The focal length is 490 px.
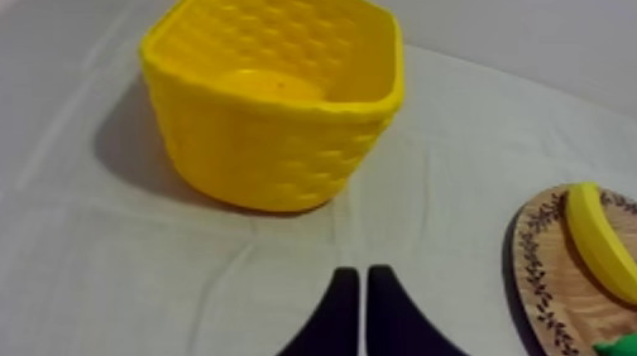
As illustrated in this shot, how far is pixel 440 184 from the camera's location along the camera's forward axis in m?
0.47

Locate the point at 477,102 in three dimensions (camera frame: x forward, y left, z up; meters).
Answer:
(0.613, -0.206, 0.100)

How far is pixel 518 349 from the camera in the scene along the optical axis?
333 millimetres

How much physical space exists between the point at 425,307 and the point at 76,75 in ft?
1.41

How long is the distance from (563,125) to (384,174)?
1.093 ft

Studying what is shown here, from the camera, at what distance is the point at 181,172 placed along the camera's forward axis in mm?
384

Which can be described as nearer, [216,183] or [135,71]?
[216,183]

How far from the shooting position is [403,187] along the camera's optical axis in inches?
17.88

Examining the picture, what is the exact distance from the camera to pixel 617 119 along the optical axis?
27.60 inches

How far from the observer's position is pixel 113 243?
1.111ft

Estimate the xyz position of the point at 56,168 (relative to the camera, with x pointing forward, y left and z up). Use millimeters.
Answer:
(383, 230, 10)

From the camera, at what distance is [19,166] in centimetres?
37.5

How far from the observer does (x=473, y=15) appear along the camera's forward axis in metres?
0.64

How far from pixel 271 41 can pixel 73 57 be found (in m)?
0.24

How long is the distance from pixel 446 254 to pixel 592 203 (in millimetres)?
165

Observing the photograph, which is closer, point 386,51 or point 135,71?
point 386,51

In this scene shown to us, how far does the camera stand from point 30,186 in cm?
36.1

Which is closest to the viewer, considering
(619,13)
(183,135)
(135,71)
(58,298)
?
(58,298)

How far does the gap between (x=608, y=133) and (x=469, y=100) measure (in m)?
0.25

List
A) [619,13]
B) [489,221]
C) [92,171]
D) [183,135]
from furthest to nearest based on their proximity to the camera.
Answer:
[619,13] → [489,221] → [92,171] → [183,135]

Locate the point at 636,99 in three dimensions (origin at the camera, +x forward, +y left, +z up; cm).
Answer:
(70.1, -54.0, 14.2)

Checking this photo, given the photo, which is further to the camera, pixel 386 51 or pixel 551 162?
pixel 551 162

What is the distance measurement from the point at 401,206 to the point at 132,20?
0.43m
